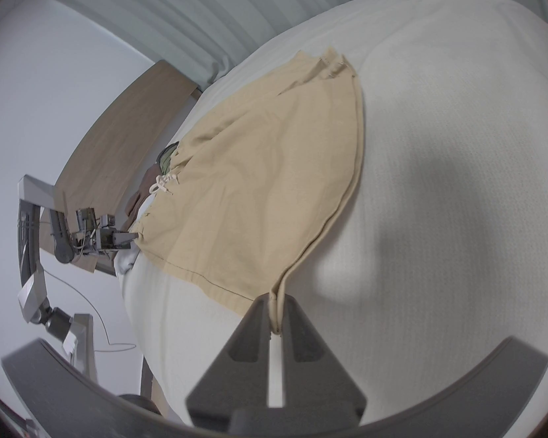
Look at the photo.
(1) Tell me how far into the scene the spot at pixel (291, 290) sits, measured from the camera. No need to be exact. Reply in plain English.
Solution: Measured from the camera, the spot at pixel (291, 290) is 11 centimetres away.
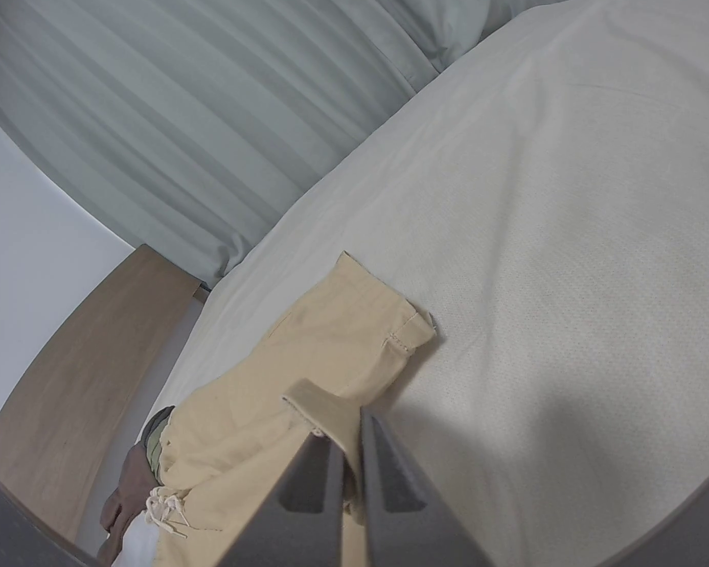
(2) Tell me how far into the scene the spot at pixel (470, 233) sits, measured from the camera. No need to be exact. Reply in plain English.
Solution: Measured from the camera, the spot at pixel (470, 233) is 20 centimetres away.
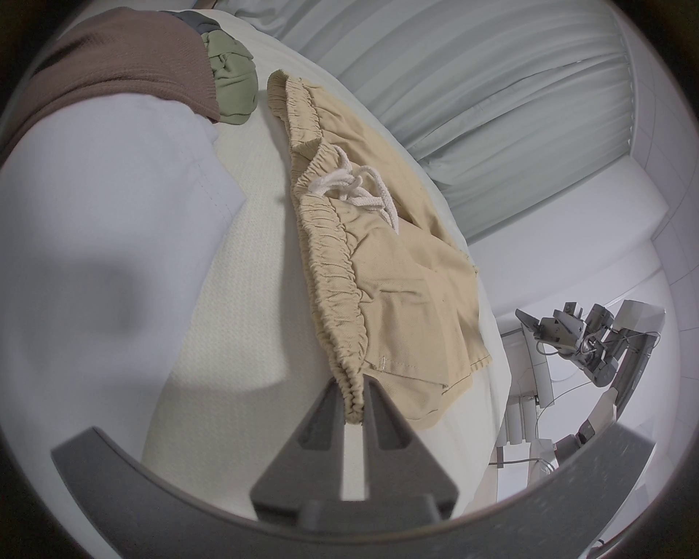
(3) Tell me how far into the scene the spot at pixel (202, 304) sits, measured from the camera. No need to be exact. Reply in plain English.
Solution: Measured from the camera, the spot at pixel (202, 304) is 7 centimetres away.
